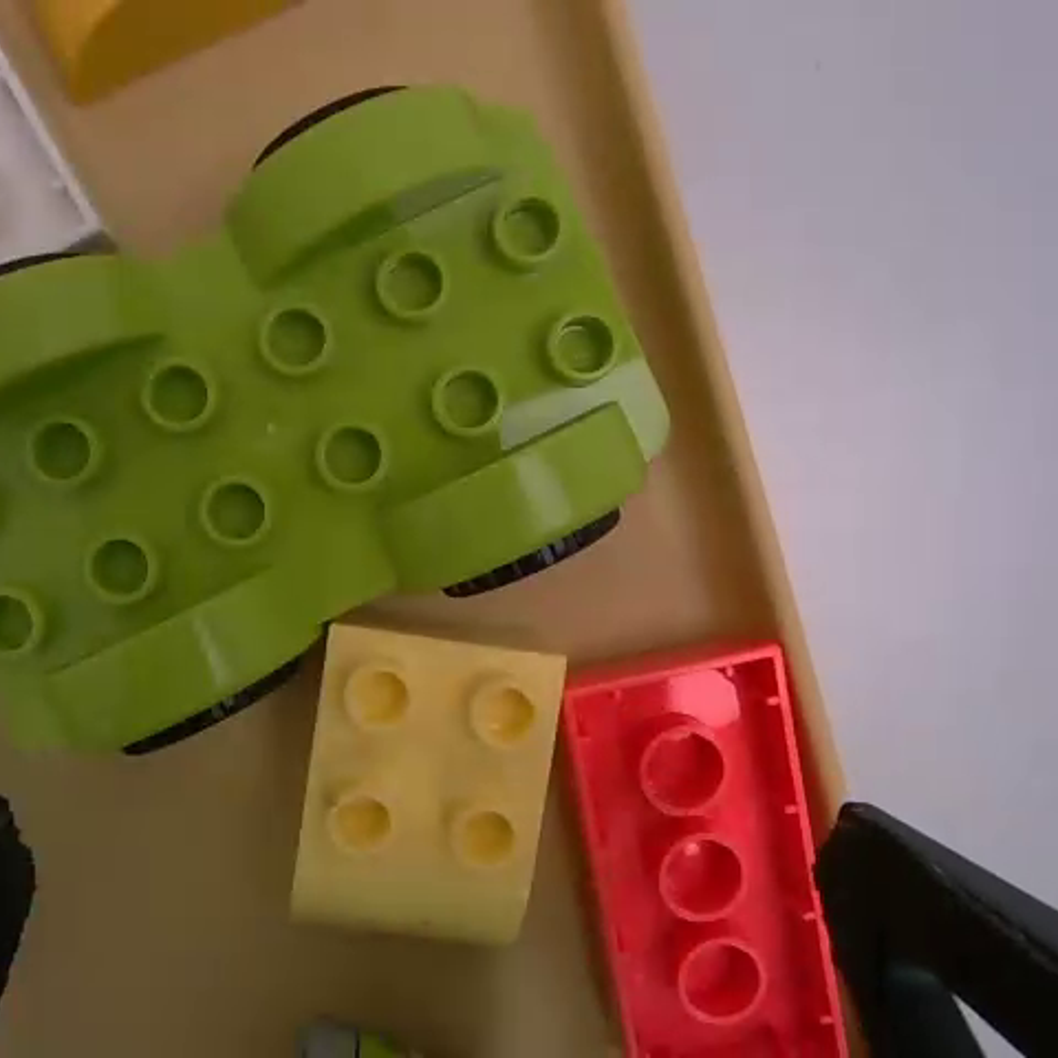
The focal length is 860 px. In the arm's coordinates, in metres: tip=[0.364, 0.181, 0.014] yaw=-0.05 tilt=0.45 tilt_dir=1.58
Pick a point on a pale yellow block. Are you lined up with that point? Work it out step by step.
Pale yellow block: pixel (428, 783)
Going straight down, the gripper lands at: (423, 795)
Gap right in the image ≈ 0.000 m
Gap up in the image ≈ 0.001 m
Image right, in the arm's axes = (cos(yaw), sin(yaw)) = (cos(-0.05), sin(-0.05)) = (0.999, -0.050)
Image up, in the arm's axes = (-sin(yaw), cos(yaw)) = (0.050, 0.999)
Move = gap right · image right + gap up · image up = 0.000 · (0.999, -0.050) + 0.001 · (0.050, 0.999) = (0.000, 0.001) m
Target = tip + move = (0.364, 0.181) + (0.000, 0.001) = (0.364, 0.182) m
Length of the move = √(0.000² + 0.001²) = 0.001 m
Lined up (within 0.02 m)? 0.001 < 0.02, so yes
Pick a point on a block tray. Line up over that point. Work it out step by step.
Block tray: pixel (155, 869)
Going straight down, the gripper lands at: (423, 795)
Gap right in the image ≈ -0.042 m
Gap up in the image ≈ -0.018 m
Image right, in the arm's axes = (cos(yaw), sin(yaw)) = (cos(-0.05), sin(-0.05)) = (0.999, -0.050)
Image up, in the arm's axes = (-sin(yaw), cos(yaw)) = (0.050, 0.999)
Move = gap right · image right + gap up · image up = -0.042 · (0.999, -0.050) + (-0.018) · (0.050, 0.999) = (-0.043, -0.016) m
Target = tip + move = (0.364, 0.181) + (-0.043, -0.016) = (0.321, 0.165) m
Length of the move = √((-0.043)² + (-0.016)²) = 0.046 m
Lined up to begin with (within 0.02 m)? 0.046 ≥ 0.02, so no
